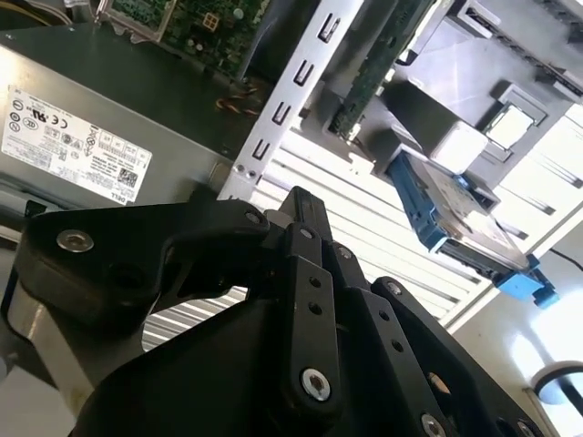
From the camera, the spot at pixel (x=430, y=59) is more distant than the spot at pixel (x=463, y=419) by 9.4 inches.
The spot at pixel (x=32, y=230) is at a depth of 2.7 inches.
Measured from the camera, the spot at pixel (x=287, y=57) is 7.0 inches away.
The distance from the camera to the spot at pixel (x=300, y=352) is 2.6 inches.
